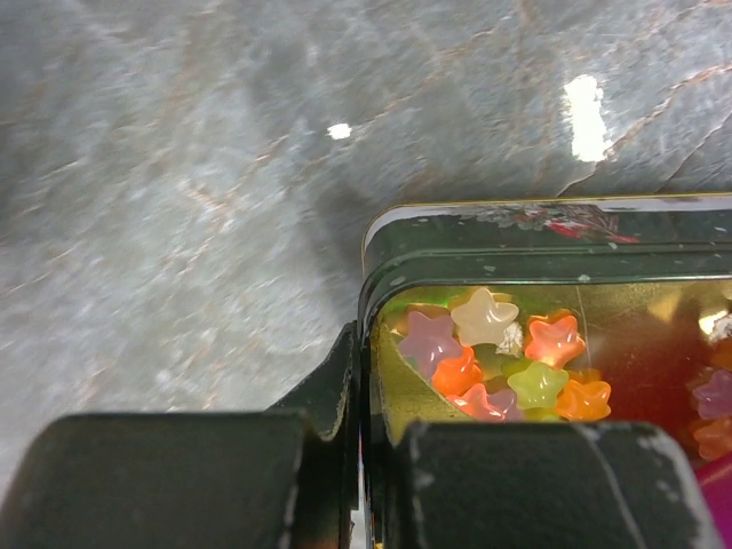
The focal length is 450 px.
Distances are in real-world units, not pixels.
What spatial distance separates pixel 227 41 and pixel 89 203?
0.079 metres

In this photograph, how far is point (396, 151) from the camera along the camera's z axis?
15.0cm

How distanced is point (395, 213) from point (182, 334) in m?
0.106

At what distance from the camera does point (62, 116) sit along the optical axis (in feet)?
0.498

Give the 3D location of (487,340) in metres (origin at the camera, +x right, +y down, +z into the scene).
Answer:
(0.039, 0.022, 0.153)

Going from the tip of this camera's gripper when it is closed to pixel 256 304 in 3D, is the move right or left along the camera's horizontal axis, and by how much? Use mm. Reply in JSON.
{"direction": "left", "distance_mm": 44}

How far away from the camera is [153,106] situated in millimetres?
149

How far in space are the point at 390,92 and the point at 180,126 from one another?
0.072 metres

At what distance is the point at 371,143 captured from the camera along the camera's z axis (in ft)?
0.490

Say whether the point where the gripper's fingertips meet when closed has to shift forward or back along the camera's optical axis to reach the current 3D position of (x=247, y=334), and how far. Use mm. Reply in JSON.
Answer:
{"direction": "forward", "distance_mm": 35}

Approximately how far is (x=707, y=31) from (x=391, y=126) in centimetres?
9.6

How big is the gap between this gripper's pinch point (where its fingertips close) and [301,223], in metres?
0.047

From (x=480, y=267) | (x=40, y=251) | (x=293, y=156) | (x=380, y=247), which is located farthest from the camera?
(x=40, y=251)

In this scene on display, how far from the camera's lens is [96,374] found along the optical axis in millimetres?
198

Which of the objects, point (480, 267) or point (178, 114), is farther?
point (178, 114)

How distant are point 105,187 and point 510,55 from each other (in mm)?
146

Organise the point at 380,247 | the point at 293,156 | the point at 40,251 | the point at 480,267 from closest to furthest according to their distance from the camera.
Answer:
the point at 480,267 < the point at 380,247 < the point at 293,156 < the point at 40,251

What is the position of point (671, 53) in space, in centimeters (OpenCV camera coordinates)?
(8.9, -6.7, 13.3)

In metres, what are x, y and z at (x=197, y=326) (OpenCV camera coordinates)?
(-0.072, 0.021, 0.184)

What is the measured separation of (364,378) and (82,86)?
0.448ft

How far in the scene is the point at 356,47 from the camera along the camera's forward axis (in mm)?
137

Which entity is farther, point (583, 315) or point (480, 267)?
point (583, 315)

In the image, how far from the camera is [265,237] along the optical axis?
0.166 metres

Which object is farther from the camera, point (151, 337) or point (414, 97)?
point (151, 337)

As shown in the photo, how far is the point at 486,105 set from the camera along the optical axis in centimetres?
14.2

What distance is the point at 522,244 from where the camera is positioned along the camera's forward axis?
118 mm

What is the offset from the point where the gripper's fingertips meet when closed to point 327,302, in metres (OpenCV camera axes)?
(-0.016, -0.008, 0.026)
